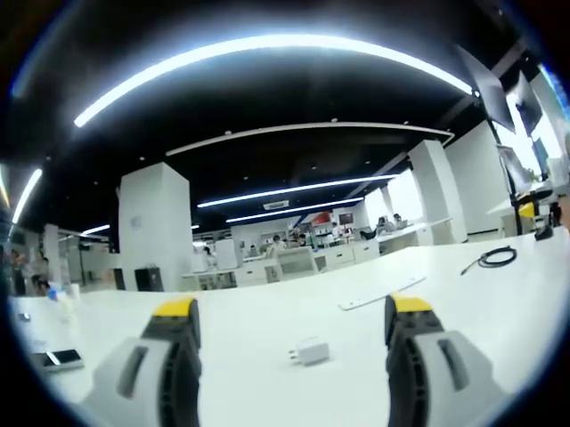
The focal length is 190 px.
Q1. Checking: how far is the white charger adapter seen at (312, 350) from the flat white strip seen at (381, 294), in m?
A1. Straight line: 0.33 m.

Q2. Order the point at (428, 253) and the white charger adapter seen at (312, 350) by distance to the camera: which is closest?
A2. Looks like the white charger adapter seen at (312, 350).

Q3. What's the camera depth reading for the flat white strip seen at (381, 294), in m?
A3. Depth: 0.47 m.

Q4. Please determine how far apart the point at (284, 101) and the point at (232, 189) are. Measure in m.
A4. Estimated: 2.81 m.

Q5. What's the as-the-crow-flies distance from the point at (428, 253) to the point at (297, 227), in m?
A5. About 4.36 m apart.

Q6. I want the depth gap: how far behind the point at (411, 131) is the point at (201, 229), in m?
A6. 1.73 m.

